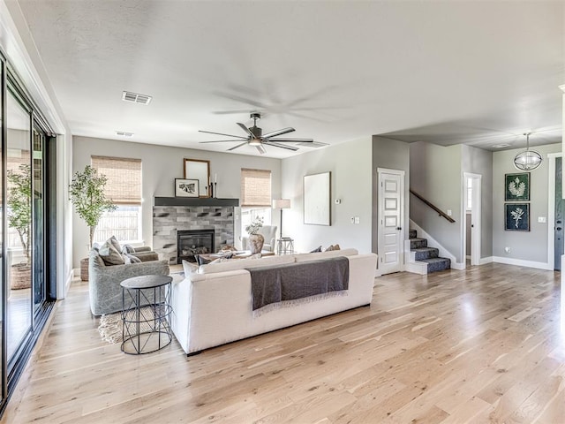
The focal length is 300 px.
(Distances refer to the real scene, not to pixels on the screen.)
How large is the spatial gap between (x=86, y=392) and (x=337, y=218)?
5.24 m

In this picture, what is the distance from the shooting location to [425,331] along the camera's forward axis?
3.26m

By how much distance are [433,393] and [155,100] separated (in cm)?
423

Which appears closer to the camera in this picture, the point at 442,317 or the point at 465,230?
the point at 442,317

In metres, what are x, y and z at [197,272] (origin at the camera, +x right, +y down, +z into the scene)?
(-0.81, 0.58, 2.88)

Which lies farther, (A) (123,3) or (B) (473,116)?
(B) (473,116)

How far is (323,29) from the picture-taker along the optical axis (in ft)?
7.68

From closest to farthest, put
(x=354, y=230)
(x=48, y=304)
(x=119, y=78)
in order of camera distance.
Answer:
1. (x=119, y=78)
2. (x=48, y=304)
3. (x=354, y=230)

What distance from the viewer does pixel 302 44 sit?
8.38 ft

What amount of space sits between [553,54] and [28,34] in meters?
4.42

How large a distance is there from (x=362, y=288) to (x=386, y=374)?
1556mm

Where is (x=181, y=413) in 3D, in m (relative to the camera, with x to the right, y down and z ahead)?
(-0.66, 1.32, 1.97)

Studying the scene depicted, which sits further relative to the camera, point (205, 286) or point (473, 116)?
point (473, 116)

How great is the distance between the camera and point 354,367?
8.36 ft

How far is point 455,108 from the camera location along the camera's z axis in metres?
4.15

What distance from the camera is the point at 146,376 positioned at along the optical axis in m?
2.39

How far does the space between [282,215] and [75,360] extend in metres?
6.18

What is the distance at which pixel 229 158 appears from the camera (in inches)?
297

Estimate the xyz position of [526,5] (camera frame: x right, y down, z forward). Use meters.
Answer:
(1.67, -1.41, 2.06)

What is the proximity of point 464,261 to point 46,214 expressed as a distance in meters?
7.71

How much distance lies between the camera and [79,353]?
9.05 feet

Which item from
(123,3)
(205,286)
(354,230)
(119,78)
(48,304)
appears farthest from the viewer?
(354,230)

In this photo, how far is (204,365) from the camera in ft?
8.45
